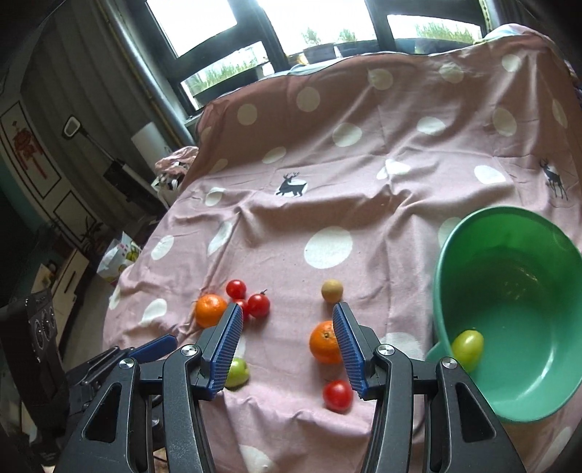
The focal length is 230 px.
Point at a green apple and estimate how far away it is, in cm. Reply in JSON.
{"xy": [239, 373], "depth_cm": 20.9}
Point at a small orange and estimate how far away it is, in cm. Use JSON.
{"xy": [324, 347], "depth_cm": 18.9}
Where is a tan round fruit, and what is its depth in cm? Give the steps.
Location: (332, 289)
Endpoints: (332, 279), (332, 303)
Apparent size = 303 - 279 = 24 px
True size ~ 2.7 cm
Distance = focal length * true size / apparent size = 230 * 2.7 / 24 = 25.9 cm
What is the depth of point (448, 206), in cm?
24.5
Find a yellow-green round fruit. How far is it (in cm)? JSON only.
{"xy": [467, 345], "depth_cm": 13.0}
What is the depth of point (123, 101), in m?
0.842
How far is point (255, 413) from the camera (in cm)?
16.5
